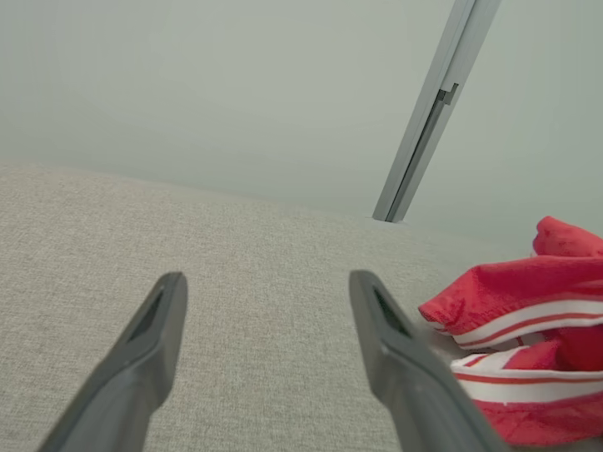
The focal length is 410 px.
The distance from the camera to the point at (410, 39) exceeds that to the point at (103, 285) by 38 centimeters.
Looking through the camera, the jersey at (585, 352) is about 22 centimeters away.
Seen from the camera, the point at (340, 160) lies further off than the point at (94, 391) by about 65 centimeters.
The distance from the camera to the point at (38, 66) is 59 centimeters.
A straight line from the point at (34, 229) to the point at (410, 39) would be 57 centimeters long.
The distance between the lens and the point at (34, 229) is 29 centimeters.
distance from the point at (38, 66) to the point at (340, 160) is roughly 49 centimeters
